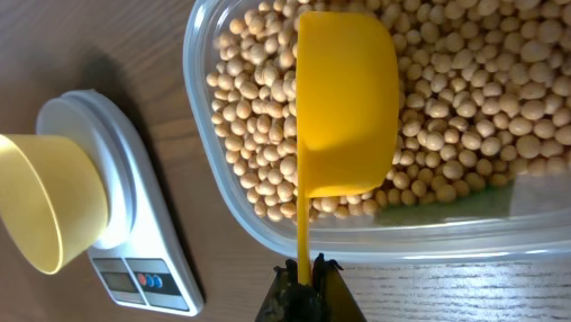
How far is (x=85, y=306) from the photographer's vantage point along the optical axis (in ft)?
1.66

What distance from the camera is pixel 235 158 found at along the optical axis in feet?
0.52

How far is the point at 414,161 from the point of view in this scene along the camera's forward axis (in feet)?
0.45

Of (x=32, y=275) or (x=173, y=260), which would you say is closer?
(x=173, y=260)

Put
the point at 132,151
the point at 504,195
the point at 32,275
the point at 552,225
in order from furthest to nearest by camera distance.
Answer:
the point at 32,275
the point at 132,151
the point at 504,195
the point at 552,225

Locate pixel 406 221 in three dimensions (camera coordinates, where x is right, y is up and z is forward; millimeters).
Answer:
(43, -22, 129)

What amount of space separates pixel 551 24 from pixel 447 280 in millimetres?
135

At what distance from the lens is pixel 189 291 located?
314mm

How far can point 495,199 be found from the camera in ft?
0.39

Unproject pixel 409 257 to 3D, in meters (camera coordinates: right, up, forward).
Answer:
(0.043, -0.033, 0.124)

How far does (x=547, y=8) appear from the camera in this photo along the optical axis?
0.11 m

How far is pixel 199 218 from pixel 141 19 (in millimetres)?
161

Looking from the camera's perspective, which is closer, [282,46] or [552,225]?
[552,225]

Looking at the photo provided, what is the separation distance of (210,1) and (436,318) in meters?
0.20

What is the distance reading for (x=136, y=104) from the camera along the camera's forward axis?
1.022ft

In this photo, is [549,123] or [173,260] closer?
[549,123]

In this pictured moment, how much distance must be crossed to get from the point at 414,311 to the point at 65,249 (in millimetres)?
248

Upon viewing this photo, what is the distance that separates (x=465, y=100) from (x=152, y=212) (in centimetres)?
25.4

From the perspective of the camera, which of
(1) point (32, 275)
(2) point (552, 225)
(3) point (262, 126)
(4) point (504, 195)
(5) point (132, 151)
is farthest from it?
(1) point (32, 275)

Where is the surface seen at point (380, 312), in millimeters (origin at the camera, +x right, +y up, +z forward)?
(59, -93, 221)

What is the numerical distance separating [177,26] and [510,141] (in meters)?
0.22

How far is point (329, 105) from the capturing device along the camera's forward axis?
0.10 m

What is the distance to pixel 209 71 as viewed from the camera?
15.6 cm
